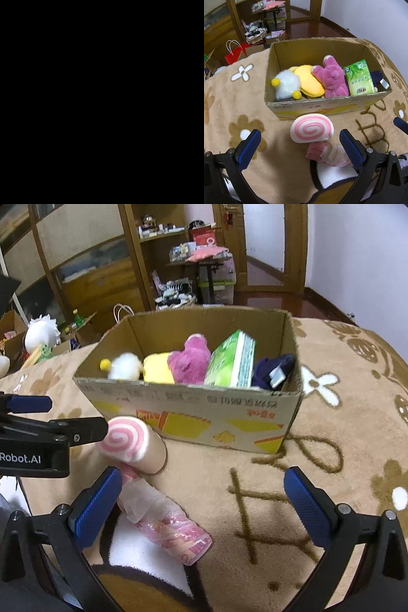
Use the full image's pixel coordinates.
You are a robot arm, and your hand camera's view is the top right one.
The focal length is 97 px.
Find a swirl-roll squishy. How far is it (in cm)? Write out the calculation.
Location: (312, 130)
Edge pixels: (290, 130), (333, 125)
Span in the image = √((333 - 290)² + (130 - 125)²) = 43 px
Physical span ≈ 7.8 cm
Distance = focal length · physical span / span in the image = 97 · 7.8 / 43 = 17.6 cm
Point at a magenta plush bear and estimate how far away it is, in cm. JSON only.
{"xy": [331, 78], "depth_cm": 17.9}
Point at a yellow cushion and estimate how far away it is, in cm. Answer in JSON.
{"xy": [309, 81], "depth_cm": 20.5}
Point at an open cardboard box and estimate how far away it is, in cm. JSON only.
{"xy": [317, 105], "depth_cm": 14.2}
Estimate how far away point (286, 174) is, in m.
0.17
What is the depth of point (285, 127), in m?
0.21
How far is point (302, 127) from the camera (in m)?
0.17
